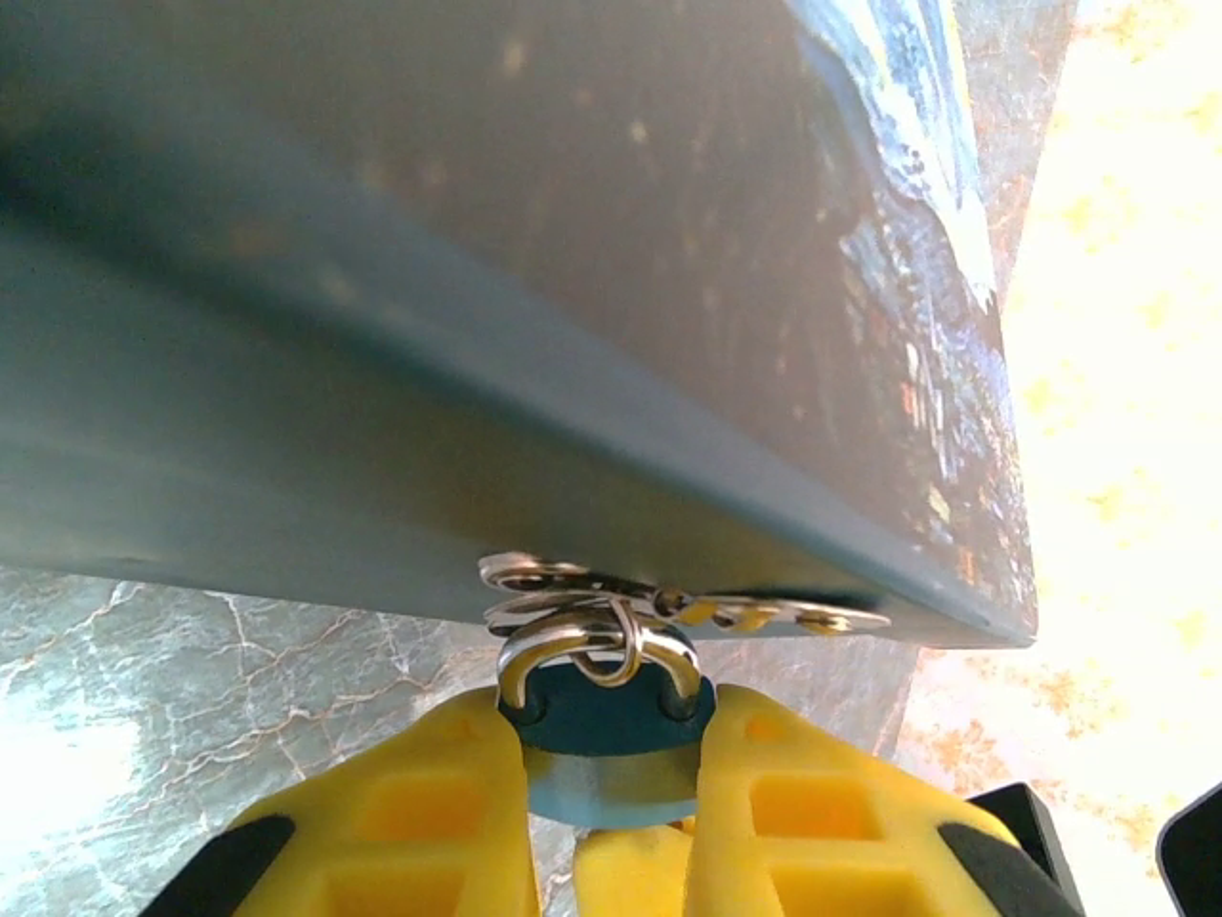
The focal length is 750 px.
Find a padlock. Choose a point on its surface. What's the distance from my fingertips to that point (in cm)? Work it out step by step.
Where the fingertips would meet: at (611, 738), depth ≈ 9.4 cm
Padlock: at (608, 734), depth ≈ 8.5 cm
Forward = object depth - fingertip depth = 8.5 - 9.4 = -0.9 cm
Right of the fingertips ≈ 0.0 cm
Down from the fingertips ≈ -0.4 cm
Straight-line distance = sqrt(forward^2 + right^2 + down^2) = sqrt((-0.9)^2 + 0.0^2 + (-0.4)^2) = 1.0 cm
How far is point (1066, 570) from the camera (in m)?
0.551
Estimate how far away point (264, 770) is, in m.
0.145
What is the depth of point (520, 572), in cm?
7.6
